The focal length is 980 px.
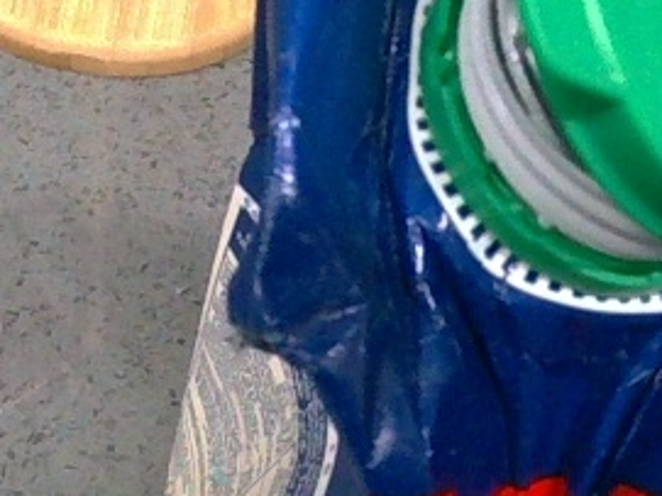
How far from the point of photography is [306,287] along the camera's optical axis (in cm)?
6.2

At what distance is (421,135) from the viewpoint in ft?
0.22

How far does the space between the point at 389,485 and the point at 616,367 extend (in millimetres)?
19

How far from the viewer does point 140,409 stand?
248 millimetres

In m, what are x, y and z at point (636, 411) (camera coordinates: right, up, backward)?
(0.023, -0.012, -0.070)

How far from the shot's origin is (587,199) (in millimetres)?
62

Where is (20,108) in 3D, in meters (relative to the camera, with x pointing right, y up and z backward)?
(-0.090, 0.040, -0.294)

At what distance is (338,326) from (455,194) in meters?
0.01

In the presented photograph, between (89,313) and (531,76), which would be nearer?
(531,76)

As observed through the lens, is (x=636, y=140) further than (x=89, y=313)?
No

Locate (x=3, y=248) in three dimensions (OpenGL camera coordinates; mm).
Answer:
(-86, -1, -266)

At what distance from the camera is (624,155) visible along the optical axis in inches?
2.31

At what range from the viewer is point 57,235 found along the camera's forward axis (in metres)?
0.27

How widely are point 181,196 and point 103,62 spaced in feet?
0.16

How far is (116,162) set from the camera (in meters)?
0.29

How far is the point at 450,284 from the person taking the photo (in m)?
0.07

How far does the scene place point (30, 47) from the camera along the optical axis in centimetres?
30.0
